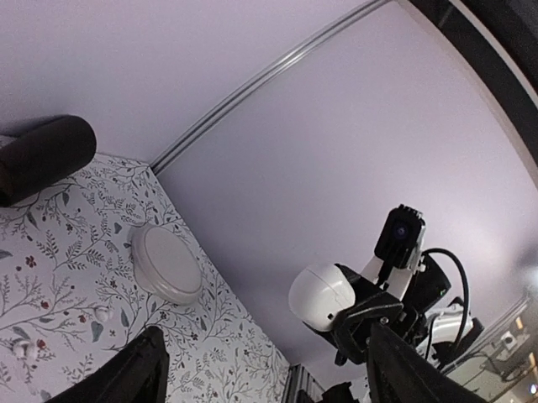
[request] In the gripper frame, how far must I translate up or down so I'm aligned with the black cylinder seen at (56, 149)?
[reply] 0.6 centimeters up
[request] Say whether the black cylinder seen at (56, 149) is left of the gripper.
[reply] yes
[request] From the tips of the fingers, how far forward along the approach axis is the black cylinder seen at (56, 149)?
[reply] 27.2 centimeters
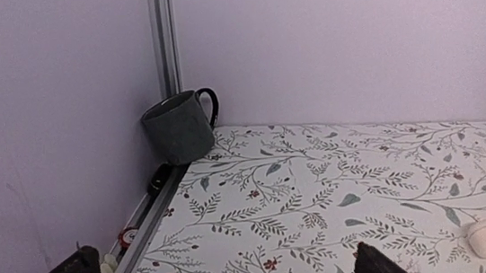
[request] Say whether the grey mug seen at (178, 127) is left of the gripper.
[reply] yes
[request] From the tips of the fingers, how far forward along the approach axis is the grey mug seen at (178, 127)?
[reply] 32.0 centimeters
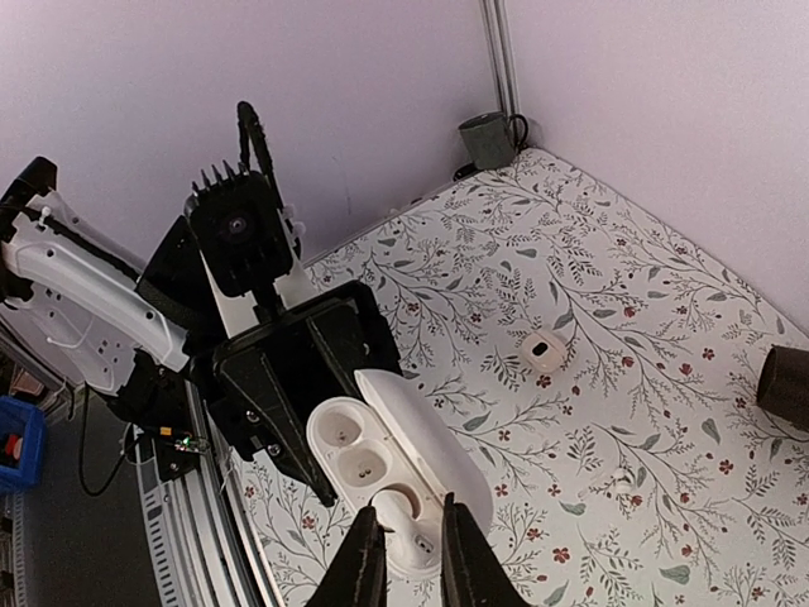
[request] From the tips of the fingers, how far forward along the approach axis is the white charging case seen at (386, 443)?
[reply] 3.1 centimeters
